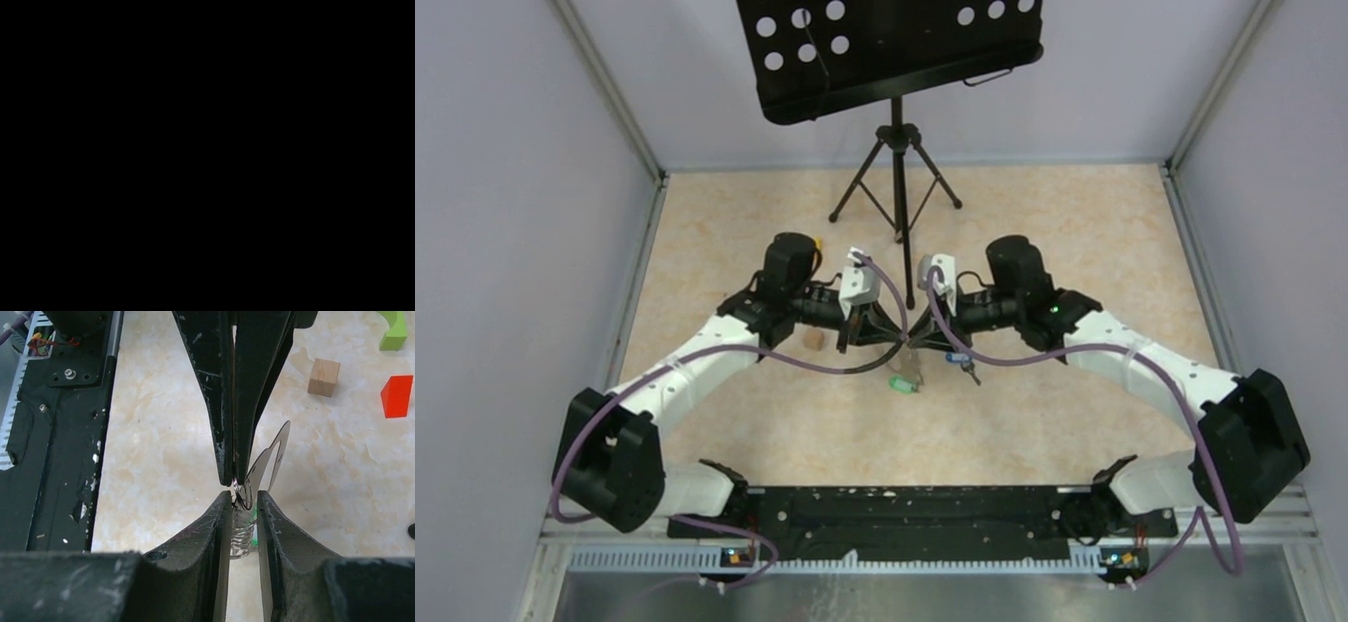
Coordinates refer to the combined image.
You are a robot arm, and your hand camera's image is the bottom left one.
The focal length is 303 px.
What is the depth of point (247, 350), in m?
0.098
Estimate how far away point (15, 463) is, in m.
0.349
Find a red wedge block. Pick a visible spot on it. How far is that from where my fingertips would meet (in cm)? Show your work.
Where the fingertips would meet: pixel (244, 498), depth ≈ 14.9 cm
Red wedge block: pixel (398, 394), depth ≈ 34.0 cm
Forward = object depth − fingertip depth = 34.0 − 14.9 = 19.1 cm
Right of the fingertips ≈ 16.9 cm
Down from the fingertips ≈ -9.1 cm
Straight-line distance = √(forward² + right² + down²) = √(19.1² + 16.9² + (-9.1)²) = 27.1 cm
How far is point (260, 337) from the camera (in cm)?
9.6
